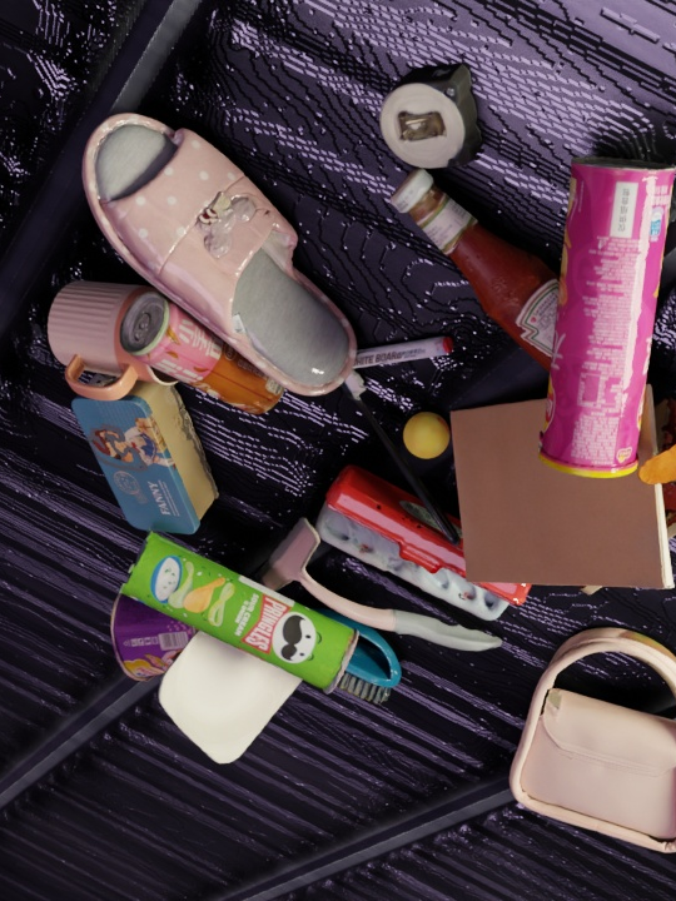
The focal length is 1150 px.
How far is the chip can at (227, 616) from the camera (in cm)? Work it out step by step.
Edge pixels: (134, 564), (345, 666)
Real size across the line of sight ≈ 23.5 cm
Size in the image = √((345 - 134)² + (666 - 564)²) = 234 px
Distance = focal length × real size / size in the image = 1150 × 23.5 / 234 = 115.5 cm
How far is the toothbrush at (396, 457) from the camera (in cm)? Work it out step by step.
Edge pixels: (348, 375), (455, 545)
Real size across the line of sight ≈ 17.4 cm
Size in the image = √((455 - 348)² + (545 - 375)²) = 201 px
Distance = focal length × real size / size in the image = 1150 × 17.4 / 201 = 99.6 cm
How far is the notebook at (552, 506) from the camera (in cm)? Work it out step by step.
Edge pixels: (457, 496), (663, 496)
Real size across the line of sight ≈ 16.3 cm
Size in the image = 663 - 457 = 206 px
Distance = focal length × real size / size in the image = 1150 × 16.3 / 206 = 91.0 cm
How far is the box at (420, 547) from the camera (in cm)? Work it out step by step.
Edge pixels: (326, 495), (527, 596)
Real size across the line of sight ≈ 20.8 cm
Size in the image = √((527 - 326)² + (596 - 495)²) = 225 px
Distance = focal length × real size / size in the image = 1150 × 20.8 / 225 = 106.3 cm
